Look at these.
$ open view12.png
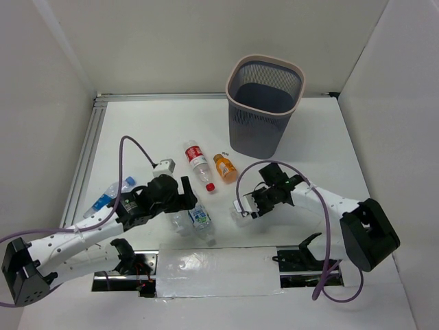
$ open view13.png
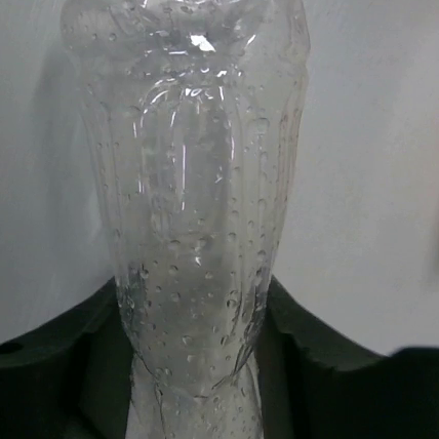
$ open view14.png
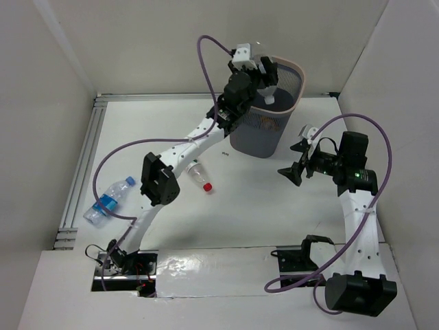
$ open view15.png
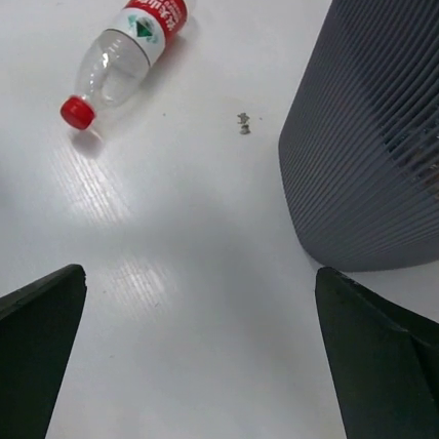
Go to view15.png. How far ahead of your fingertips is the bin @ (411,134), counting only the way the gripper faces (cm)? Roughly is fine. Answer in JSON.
{"answer_cm": 10}

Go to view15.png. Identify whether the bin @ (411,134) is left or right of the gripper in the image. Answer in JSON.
{"answer": "right"}

